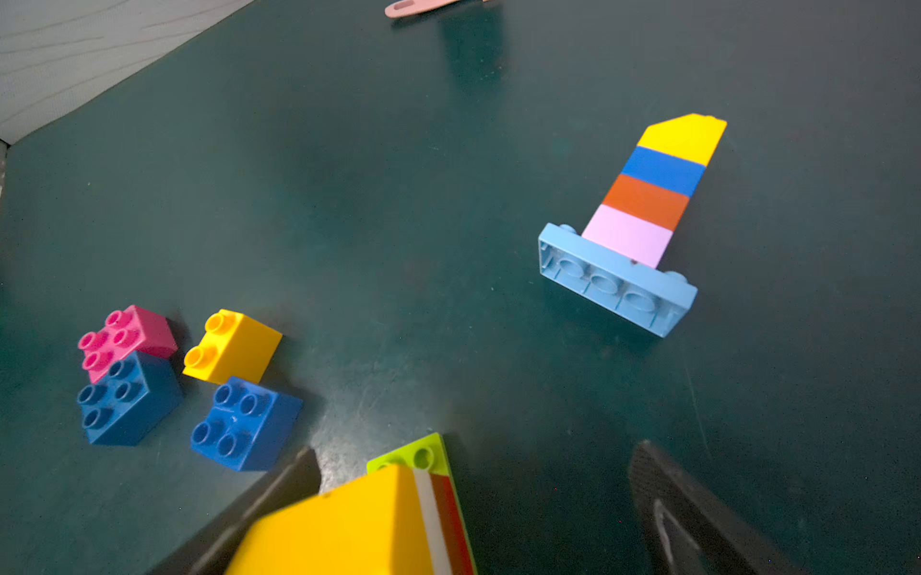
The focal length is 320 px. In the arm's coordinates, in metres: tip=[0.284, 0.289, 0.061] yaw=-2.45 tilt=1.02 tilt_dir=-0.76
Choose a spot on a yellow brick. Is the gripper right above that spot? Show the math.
Yellow brick: pixel (343, 528)
Going straight down, the gripper lands at: (487, 476)
Offset right in the image: about -0.013 m
Offset up in the image: about -0.011 m
Image right, in the arm's axes = (cos(yaw), sin(yaw)) = (cos(-2.45), sin(-2.45)) = (-0.770, -0.638)
Image up, in the arm's axes = (-sin(yaw), cos(yaw)) = (0.638, -0.770)
Move = offset right * image right + offset up * image up = -0.013 * (-0.770, -0.638) + (-0.011) * (0.638, -0.770) = (0.003, 0.017) m
Goal = tip + move = (0.284, 0.289) + (0.003, 0.017) = (0.287, 0.306) m
Length of the move = sqrt(0.003^2 + 0.017^2) = 0.017 m
Lined up (within 0.02 m)? 0.017 < 0.02, so yes
